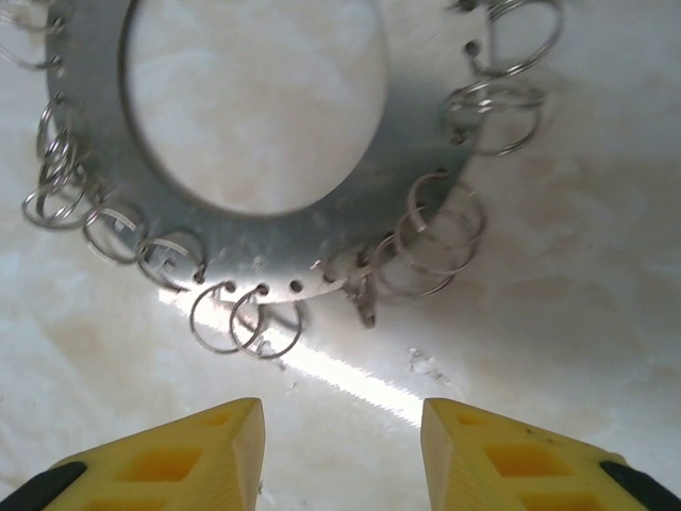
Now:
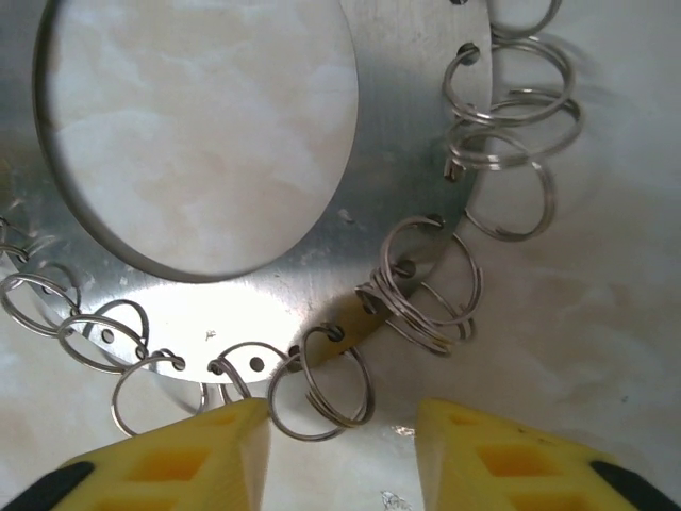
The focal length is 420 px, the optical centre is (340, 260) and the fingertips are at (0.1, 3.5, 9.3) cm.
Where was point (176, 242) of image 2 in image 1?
[228, 159]
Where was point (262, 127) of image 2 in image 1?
[300, 57]
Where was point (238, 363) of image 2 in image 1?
[280, 286]
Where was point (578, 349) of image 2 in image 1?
[554, 212]
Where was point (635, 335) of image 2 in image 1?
[595, 195]
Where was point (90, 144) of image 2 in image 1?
[155, 81]
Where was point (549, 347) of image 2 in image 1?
[532, 214]
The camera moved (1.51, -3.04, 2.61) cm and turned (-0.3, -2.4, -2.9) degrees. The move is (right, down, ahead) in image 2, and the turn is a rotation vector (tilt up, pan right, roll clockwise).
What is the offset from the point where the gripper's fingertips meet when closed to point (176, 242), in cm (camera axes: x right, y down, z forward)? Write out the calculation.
Same point in image 1: (228, 159)
Lens distortion: small
With the camera's turn undone = (228, 159) rotated by (0.3, 2.4, 2.9) degrees = (252, 153)
Shift in y = 153 − 242 = -89 px
Pixels from centre = 153 − 260 = -107 px
Depth = (focal length × move down − pixels from centre × move ahead) / shift = (420 × (-3.04) − (-107) × 2.61) / (-89) = (-1276.8 − (-279.27)) / (-89) = -997.53 / (-89) = 11.2 cm
Right of the camera = (x − centre x) × depth / focal length = (176 − 340) × 11.2 / 420 = -4.4 cm
Down from the camera = (y − centre y) × depth / focal length = (242 − 260) × 11.2 / 420 = -0.5 cm
From the fingertips = (right, down, depth) − fingertips = (-4.4, -0.5, 11.2) − (0.1, 3.5, 9.3) = (-4.5, -4.0, 1.9) cm
If I closed now, would that point be between the fingertips? no
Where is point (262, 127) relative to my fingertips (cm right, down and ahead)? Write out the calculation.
Same point in image 1: (300, 57)
Lens distortion: small
With the camera's turn undone = (300, 57) rotated by (0.3, 2.4, 2.9) degrees = (328, 53)
Shift in y = 53 − 127 = -74 px
Pixels from centre = 53 − 260 = -207 px
Depth = (focal length × move down − pixels from centre × move ahead) / shift = (420 × (-3.04) − (-207) × 2.61) / (-74) = (-1276.8 − (-540.27)) / (-74) = -736.53 / (-74) = 10.0 cm
Right of the camera = (x − centre x) × depth / focal length = (262 − 340) × 10.0 / 420 = -1.9 cm
Down from the camera = (y − centre y) × depth / focal length = (127 − 260) × 10.0 / 420 = -3.2 cm
From the fingertips = (right, down, depth) − fingertips = (-1.9, -3.2, 10.0) − (0.1, 3.5, 9.3) = (-2.0, -6.7, 0.7) cm
If I closed now, would that point be between the fingertips? no
